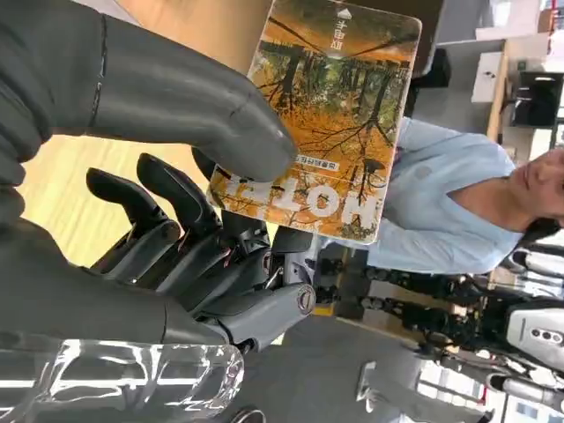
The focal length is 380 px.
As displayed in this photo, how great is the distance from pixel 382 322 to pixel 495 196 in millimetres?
1559

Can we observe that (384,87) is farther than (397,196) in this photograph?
No

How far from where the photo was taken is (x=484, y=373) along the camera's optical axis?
1920 mm

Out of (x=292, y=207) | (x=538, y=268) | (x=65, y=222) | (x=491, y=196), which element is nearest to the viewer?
(x=292, y=207)

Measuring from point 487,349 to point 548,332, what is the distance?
30.1cm

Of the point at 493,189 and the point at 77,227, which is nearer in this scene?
the point at 77,227

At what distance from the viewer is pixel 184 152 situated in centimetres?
41.9

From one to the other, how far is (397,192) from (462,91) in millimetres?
2712

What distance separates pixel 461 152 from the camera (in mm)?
992

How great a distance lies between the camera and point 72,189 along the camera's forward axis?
0.32 metres

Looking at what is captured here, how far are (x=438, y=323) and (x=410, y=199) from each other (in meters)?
1.24

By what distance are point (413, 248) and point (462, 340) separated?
1.26 m

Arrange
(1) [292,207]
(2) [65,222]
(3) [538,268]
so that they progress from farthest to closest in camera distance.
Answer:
(3) [538,268], (2) [65,222], (1) [292,207]

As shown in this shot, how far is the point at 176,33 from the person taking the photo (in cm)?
38.6

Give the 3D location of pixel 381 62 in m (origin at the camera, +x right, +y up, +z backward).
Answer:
(0.032, 0.049, -0.123)

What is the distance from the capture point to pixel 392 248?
3.357 ft

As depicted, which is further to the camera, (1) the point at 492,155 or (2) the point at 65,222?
(1) the point at 492,155

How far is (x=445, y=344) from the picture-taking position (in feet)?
6.67

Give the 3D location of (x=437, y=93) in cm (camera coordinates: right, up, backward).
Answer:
(139.4, 105.6, -340.0)

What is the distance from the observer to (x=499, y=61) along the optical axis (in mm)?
2757

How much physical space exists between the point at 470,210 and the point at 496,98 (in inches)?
87.67

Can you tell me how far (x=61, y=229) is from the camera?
315 millimetres

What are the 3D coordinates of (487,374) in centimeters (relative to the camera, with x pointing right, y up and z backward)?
(104.2, -82.9, -190.3)
